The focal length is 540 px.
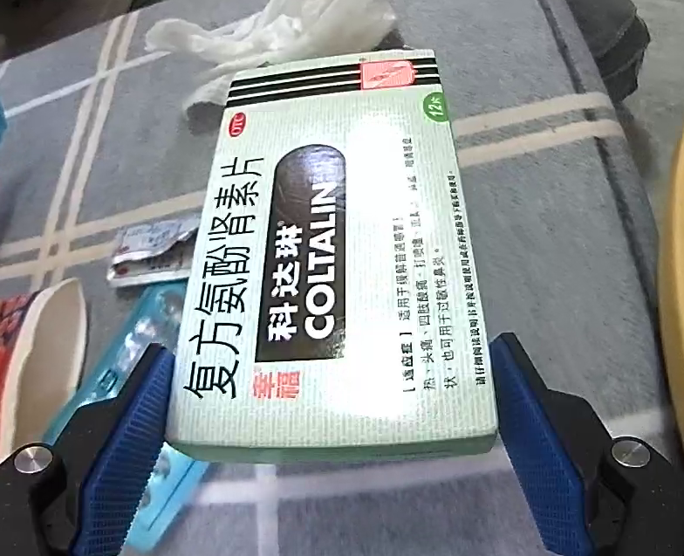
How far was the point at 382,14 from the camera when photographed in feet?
0.72

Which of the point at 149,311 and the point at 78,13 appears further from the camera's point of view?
the point at 78,13

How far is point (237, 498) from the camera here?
0.17 m

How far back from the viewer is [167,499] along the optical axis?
0.544 ft

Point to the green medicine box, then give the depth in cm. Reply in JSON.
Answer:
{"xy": [333, 266], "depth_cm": 12.1}

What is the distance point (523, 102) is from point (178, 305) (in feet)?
0.52

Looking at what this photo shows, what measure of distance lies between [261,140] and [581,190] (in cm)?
11.4

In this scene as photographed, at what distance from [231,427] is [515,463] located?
0.185 feet

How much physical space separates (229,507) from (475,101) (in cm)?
18.1

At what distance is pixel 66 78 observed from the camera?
0.30m

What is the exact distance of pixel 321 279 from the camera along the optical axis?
119 mm

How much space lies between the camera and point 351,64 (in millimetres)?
162

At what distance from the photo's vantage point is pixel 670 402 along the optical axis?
139 mm

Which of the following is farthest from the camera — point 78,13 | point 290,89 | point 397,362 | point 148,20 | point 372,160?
point 78,13

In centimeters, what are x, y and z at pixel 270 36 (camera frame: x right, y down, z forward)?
(-3.2, -10.9, 22.5)

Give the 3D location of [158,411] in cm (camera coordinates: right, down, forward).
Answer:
(-3.7, 2.8, 10.3)

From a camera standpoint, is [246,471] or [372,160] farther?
[246,471]

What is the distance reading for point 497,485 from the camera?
0.485 feet
